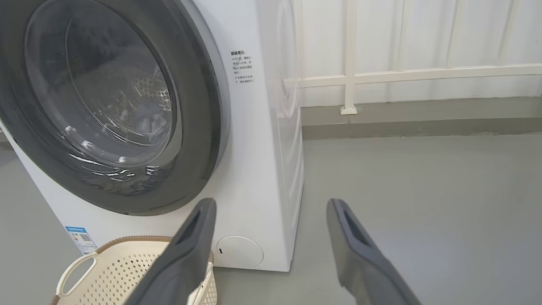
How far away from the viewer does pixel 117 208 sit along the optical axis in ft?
1.744

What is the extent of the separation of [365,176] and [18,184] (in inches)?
57.02

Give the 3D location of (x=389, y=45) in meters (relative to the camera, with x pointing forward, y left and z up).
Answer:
(1.107, -0.456, 0.416)

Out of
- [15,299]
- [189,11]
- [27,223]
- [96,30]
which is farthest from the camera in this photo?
[27,223]

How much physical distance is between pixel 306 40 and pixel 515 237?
2.964 ft

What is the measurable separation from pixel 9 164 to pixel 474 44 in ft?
7.270

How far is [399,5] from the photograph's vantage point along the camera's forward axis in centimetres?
103.9

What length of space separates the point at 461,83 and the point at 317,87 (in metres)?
0.598

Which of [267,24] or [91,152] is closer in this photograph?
[267,24]

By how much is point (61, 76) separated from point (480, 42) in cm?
130.7

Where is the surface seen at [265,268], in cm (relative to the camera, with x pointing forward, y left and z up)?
(59.8, 1.4, -24.9)

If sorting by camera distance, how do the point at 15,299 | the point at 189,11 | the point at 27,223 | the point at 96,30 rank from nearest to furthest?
the point at 189,11
the point at 96,30
the point at 15,299
the point at 27,223

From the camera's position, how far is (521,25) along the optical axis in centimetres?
99.2

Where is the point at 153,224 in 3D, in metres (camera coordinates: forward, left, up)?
(0.594, 0.256, -0.155)

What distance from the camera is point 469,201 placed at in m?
0.758

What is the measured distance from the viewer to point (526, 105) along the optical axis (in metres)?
1.116

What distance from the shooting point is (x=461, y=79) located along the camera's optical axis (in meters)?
1.178

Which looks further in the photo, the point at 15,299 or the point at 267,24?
the point at 15,299

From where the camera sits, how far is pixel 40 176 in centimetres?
58.3

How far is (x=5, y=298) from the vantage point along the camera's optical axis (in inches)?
25.09

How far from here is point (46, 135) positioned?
51.0 centimetres

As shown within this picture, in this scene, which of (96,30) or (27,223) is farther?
(27,223)

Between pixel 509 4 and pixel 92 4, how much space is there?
125.5 centimetres
